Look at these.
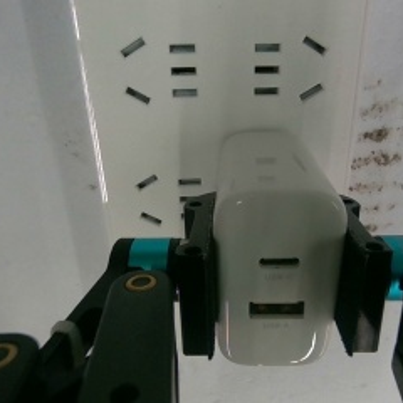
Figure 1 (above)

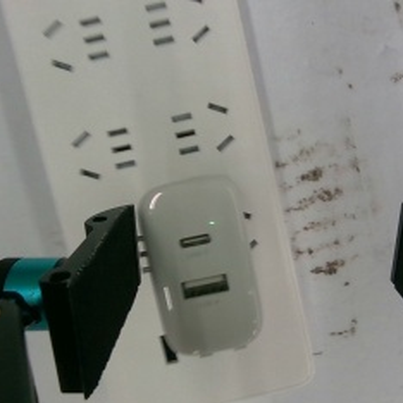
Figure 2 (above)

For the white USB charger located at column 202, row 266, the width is 3.8 cm.
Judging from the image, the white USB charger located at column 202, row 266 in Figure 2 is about 6.6 cm long.
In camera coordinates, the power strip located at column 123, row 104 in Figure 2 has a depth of 14.2 cm.
